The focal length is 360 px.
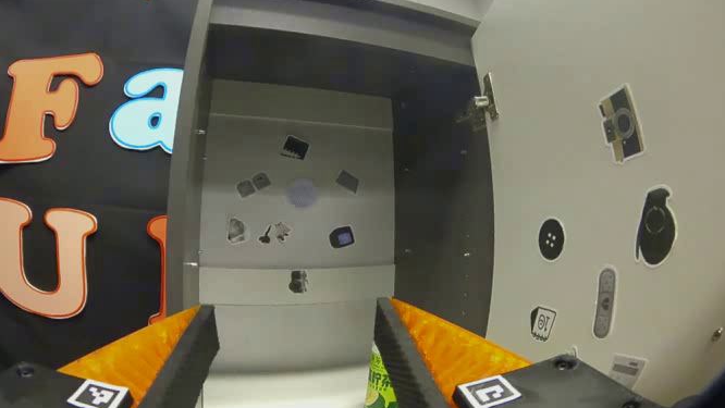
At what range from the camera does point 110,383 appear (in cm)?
7.0

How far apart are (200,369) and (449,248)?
443 mm

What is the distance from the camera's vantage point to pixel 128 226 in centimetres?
57.5

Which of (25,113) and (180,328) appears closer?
(180,328)

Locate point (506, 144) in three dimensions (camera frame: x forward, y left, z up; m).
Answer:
(0.389, -0.176, 0.073)

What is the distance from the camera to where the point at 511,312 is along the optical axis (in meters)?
0.373

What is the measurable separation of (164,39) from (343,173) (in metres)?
0.584

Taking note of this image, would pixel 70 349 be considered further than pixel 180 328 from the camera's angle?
Yes

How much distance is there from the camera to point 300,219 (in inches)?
22.59

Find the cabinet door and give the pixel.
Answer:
(611,111)

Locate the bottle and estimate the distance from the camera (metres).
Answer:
(377, 385), 0.415 metres

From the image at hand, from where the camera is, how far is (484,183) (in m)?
0.450

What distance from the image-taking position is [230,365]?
0.498m

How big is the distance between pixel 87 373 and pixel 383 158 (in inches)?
24.19

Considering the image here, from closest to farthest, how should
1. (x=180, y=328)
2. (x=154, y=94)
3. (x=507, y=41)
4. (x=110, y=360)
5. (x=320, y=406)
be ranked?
(x=110, y=360)
(x=180, y=328)
(x=507, y=41)
(x=320, y=406)
(x=154, y=94)

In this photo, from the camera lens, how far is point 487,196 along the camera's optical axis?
0.448 metres

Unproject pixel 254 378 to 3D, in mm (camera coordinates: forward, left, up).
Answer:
(508, 162, -349)

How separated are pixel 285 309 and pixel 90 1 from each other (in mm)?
997

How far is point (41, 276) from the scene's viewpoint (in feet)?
1.574
